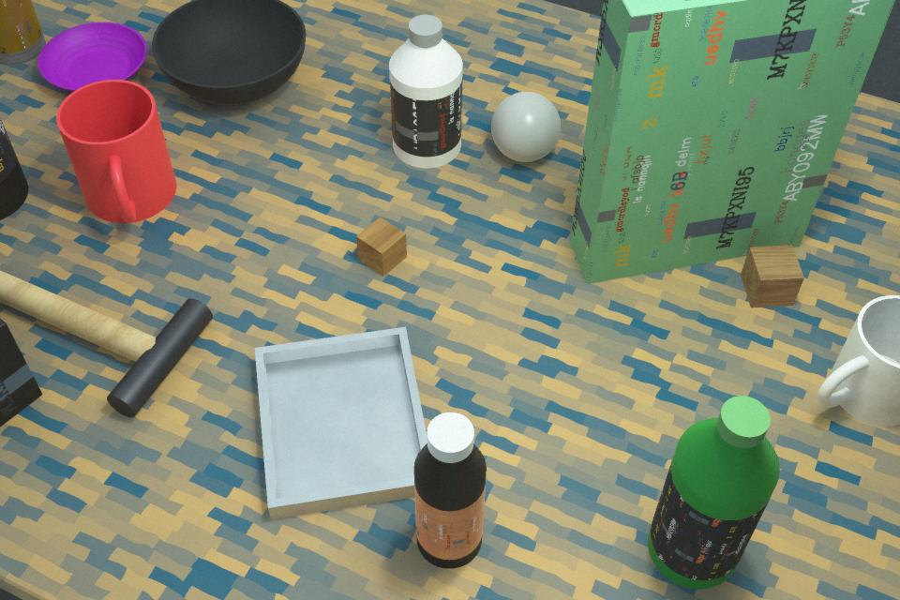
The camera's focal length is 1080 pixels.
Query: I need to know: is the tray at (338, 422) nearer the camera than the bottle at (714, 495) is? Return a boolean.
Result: false
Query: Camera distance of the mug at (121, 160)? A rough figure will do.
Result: The camera is 95 cm from the mug at (121, 160).
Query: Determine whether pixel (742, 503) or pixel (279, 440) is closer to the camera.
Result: The closer one is pixel (742, 503).
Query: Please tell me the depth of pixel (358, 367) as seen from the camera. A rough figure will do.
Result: About 90 cm.
